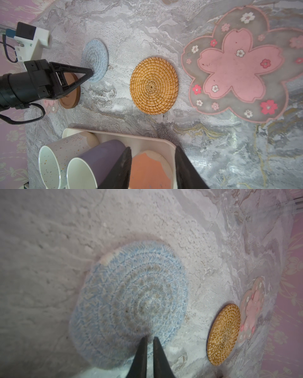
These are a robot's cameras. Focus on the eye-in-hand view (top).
The off-center distance of the pink flower coaster located at <237, 65> from the gripper centerline is 5.0 inches right.
Straight-line range from the fingertips to the rattan disc located at <154, 85>: 5.2 inches.
From where the picture was taken, the pink flower coaster located at <237, 65> is about 6.1 inches away.
To face the pink flower coaster located at <237, 65> head-on, the arm should shift in its camera frame up.
